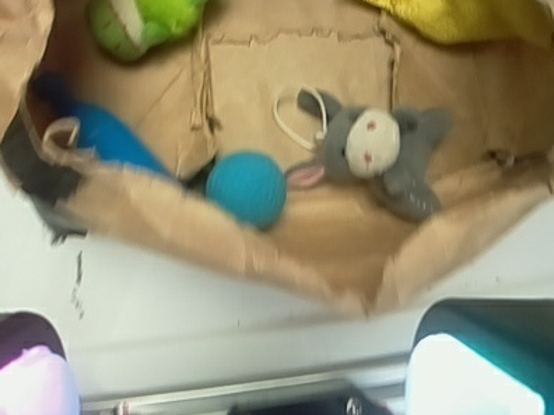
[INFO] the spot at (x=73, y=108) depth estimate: 0.223 meters
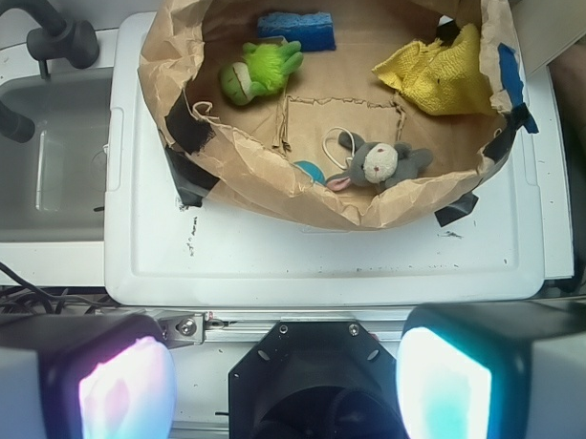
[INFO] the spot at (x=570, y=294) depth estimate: 0.299 meters
